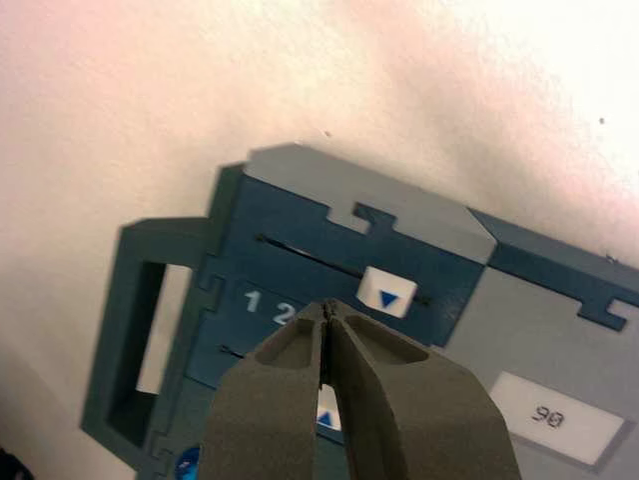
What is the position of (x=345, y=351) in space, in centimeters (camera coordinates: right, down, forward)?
(0.7, 2.9, 11.0)

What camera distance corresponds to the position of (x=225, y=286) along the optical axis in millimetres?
181

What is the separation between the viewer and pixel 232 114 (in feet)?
0.83

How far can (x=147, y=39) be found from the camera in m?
0.25

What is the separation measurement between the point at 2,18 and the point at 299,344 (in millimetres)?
304

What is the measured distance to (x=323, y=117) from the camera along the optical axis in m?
0.24

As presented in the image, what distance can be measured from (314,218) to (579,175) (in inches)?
6.15

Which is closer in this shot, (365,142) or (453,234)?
(453,234)

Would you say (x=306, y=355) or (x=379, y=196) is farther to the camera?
(x=379, y=196)

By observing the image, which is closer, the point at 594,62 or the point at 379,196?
the point at 379,196

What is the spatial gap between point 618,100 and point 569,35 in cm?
4.1

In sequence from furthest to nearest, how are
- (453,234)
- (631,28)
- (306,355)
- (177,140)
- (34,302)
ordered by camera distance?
(34,302) → (177,140) → (631,28) → (453,234) → (306,355)

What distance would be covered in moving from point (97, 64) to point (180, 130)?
0.220 feet

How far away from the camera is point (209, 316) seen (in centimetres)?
18.6

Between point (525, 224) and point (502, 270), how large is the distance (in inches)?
3.69

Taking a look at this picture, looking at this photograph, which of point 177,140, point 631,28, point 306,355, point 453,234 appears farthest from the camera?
point 177,140

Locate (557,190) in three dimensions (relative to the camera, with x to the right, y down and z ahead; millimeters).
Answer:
(129, -27, 234)

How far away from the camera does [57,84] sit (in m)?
0.27

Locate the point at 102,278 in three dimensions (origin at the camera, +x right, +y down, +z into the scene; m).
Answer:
(-0.154, 0.027, 0.295)

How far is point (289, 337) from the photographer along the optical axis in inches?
4.01

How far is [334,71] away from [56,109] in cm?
18.4

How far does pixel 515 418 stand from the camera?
0.18 m

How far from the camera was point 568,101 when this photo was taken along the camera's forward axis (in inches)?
8.79
